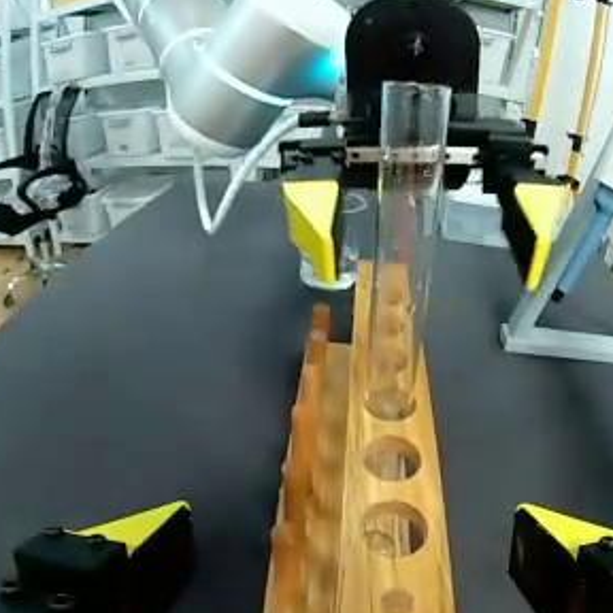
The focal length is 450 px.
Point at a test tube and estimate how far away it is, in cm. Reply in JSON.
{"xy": [416, 109], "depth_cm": 12.0}
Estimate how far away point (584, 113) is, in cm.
158.3
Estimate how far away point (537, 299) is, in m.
0.349
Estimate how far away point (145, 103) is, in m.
2.000
